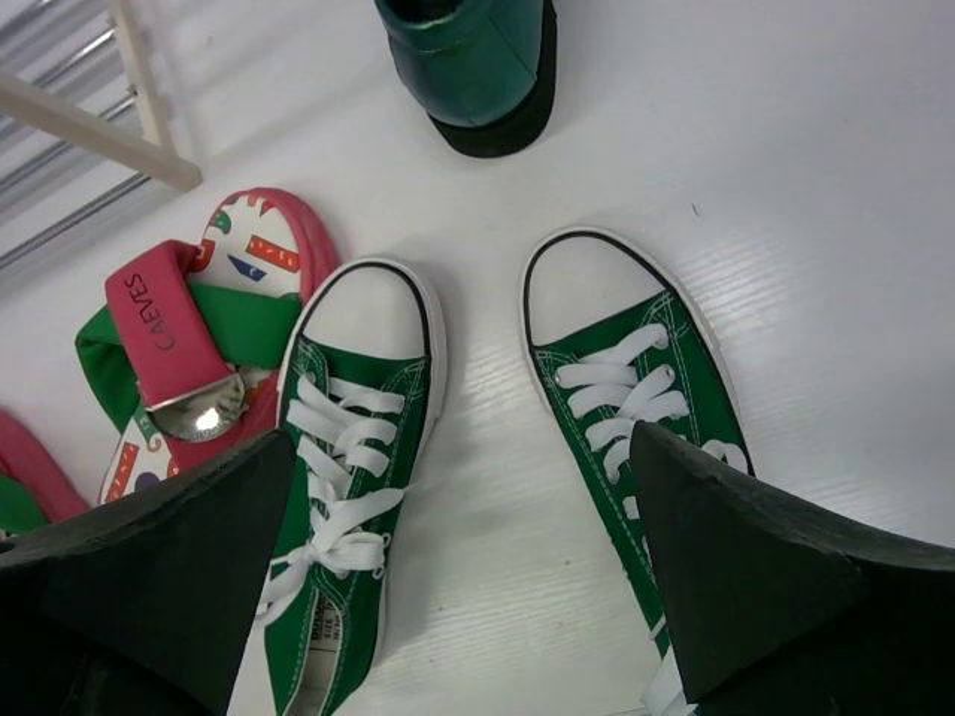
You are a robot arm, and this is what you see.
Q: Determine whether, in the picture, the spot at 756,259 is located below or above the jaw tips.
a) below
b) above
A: b)
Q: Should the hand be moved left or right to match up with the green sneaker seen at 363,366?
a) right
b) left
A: b)
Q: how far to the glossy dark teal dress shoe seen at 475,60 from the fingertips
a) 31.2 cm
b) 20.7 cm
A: b)
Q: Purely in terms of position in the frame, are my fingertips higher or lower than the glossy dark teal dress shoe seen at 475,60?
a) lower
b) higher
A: a)
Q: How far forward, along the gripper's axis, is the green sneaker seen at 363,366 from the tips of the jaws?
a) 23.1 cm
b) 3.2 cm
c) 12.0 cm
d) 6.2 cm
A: c)
